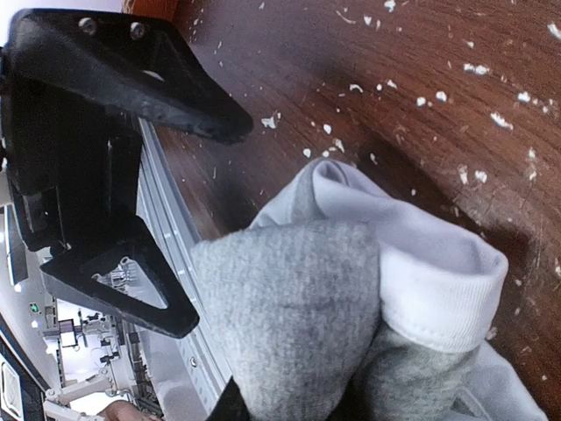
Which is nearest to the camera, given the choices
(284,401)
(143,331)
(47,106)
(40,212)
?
(284,401)

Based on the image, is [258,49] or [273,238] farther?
[258,49]

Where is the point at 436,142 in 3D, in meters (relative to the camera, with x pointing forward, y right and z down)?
(0.069, 0.040, -0.017)

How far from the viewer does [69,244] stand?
0.419ft

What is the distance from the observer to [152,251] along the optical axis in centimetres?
14.5

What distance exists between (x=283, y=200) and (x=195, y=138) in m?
0.143

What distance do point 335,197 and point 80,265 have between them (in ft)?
0.409

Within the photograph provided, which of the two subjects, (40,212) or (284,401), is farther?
(40,212)

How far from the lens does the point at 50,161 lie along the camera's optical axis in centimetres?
9.5

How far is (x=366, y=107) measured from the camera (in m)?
0.087

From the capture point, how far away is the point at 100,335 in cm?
254.2

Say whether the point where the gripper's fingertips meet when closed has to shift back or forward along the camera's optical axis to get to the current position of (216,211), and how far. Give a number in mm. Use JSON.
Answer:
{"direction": "forward", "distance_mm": 90}

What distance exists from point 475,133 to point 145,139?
0.403 meters

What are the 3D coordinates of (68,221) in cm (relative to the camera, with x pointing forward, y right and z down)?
(12.4, -11.0, 0.7)

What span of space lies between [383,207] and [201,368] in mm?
230

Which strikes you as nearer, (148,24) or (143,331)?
(148,24)

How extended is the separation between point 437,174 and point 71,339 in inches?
138.19

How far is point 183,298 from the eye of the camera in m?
0.127

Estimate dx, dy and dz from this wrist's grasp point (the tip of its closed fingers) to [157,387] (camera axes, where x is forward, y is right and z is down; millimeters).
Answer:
(400, -260, 309)

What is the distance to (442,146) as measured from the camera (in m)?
0.068

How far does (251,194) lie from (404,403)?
0.372ft

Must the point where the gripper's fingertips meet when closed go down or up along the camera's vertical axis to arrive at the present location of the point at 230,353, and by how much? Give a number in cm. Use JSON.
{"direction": "up", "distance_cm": 2.1}

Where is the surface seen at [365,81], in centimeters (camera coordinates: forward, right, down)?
(8.6, 2.5, -4.0)

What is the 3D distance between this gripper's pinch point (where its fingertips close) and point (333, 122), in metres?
0.086

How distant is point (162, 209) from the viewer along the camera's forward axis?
0.295m

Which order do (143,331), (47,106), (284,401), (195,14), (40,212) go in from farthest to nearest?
(143,331) > (195,14) > (40,212) > (47,106) > (284,401)

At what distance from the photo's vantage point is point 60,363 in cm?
214.3
